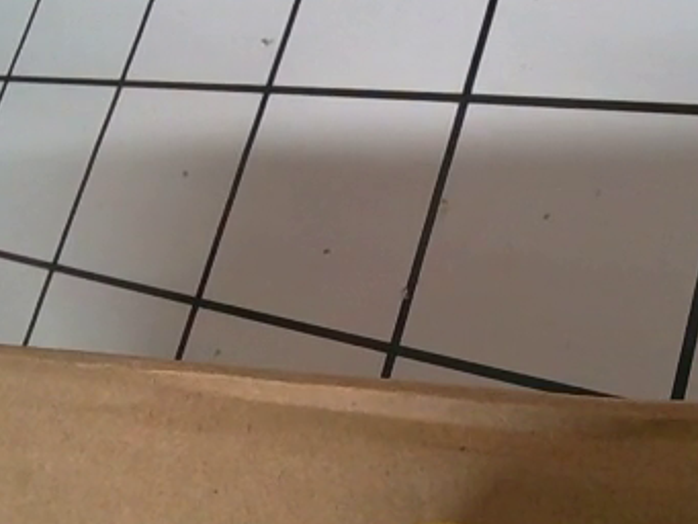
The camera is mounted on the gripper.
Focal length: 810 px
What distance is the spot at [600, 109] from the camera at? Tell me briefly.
Maybe 28.0 centimeters.
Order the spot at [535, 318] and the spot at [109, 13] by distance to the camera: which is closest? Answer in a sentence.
The spot at [535, 318] sits closer.
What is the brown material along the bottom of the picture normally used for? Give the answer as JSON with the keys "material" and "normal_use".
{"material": "what looks like cardboard", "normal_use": "making boxes and packaging for storing or shipping things"}
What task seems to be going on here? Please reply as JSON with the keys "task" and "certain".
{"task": "unclear; no object is visibly being gripped or moved", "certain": false}
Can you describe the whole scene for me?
A pale surface marked with a grid of dark lines fills most of the view, with a few small specks scattered on it. Along the bottom edge is a plain brown, cardboard-like surface. A soft shadow falls across part of the grid.
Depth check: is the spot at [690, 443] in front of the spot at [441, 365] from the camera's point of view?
Yes
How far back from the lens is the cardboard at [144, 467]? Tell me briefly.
Approximately 12.8 centimeters.
